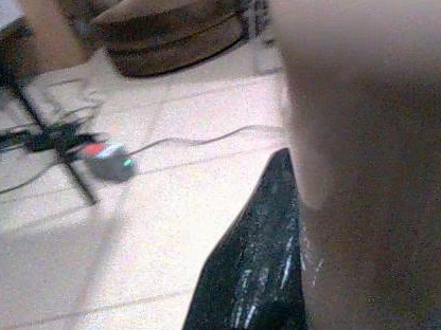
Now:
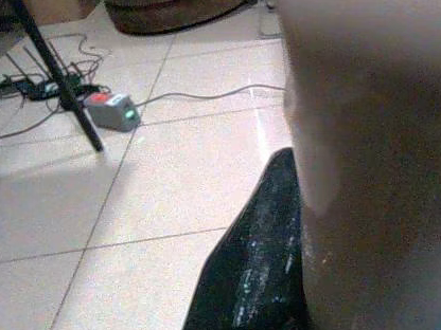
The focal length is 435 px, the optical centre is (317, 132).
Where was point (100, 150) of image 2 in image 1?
[94, 203]
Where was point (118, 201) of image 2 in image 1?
[111, 258]
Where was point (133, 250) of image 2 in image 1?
[123, 313]
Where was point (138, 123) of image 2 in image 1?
[134, 172]
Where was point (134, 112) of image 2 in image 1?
[130, 161]
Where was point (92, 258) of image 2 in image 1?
[83, 323]
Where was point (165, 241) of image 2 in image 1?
[157, 302]
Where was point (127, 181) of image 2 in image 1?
[121, 236]
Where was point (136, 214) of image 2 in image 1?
[128, 272]
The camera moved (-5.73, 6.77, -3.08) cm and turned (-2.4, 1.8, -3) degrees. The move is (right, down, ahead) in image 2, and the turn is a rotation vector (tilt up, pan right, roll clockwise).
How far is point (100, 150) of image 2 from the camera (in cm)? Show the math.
Match in image 1: (94, 203)
Lens distortion: small
Without the rotation = (94, 203) rotated by (2.4, -1.8, 3) degrees = (75, 173)
Disparity in x = 75 − 100 = -25 px
Pixels from centre = 75 − 317 = -242 px
Depth = (focal length × move right − pixels from centre × move ahead) ÷ disparity = (435 × (-5.73) − (-242) × (-3.08)) ÷ (-25) = (-2492.55 − 745.36) ÷ (-25) = -3237.91 ÷ (-25) = 129.5 cm
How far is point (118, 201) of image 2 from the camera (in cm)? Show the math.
Match in image 1: (111, 258)
Lens distortion: small
Without the rotation = (111, 258) rotated by (2.4, -1.8, 3) degrees = (90, 229)
Disparity in x = 90 − 118 = -28 px
Pixels from centre = 90 − 317 = -227 px
Depth = (focal length × move right − pixels from centre × move ahead) ÷ disparity = (435 × (-5.73) − (-227) × (-3.08)) ÷ (-28) = (-2492.55 − 699.16) ÷ (-28) = -3191.71 ÷ (-28) = 114.0 cm
